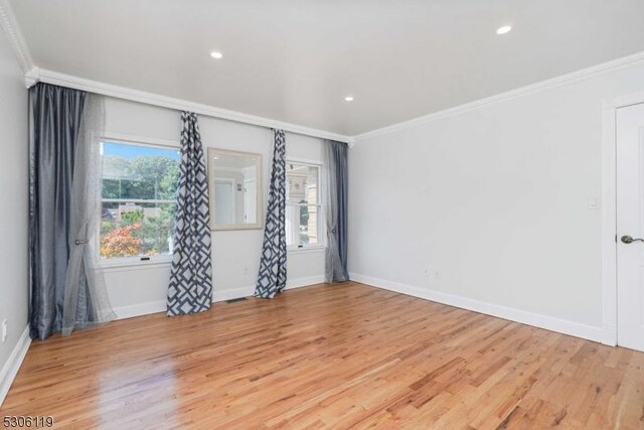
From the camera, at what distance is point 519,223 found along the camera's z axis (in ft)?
11.5

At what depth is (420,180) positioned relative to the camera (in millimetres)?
4582

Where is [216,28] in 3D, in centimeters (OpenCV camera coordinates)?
(-80, -142, 237)

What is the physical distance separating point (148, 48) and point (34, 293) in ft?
8.37

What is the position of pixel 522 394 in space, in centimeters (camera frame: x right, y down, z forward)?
(137, 122, 213)

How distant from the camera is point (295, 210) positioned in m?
5.33

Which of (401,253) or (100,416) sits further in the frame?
(401,253)

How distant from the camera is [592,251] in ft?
9.90

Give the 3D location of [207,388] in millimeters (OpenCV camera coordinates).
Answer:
(-806, 1221, 2201)

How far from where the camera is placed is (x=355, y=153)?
5.62 m

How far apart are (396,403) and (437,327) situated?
1533 mm

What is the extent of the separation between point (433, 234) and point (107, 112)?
434 cm

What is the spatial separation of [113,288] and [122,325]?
0.46 meters

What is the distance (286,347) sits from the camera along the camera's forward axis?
2863 mm

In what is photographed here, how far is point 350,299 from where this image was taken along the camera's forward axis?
175 inches

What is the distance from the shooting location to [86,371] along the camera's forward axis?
2.43 metres

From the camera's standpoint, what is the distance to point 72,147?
323cm

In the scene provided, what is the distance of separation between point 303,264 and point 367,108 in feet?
8.76

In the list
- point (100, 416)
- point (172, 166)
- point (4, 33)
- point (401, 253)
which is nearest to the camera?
point (100, 416)

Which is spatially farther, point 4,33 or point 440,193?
point 440,193

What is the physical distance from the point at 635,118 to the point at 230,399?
4067 millimetres

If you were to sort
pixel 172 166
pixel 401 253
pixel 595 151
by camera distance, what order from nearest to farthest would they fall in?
pixel 595 151, pixel 172 166, pixel 401 253

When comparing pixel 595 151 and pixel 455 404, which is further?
pixel 595 151
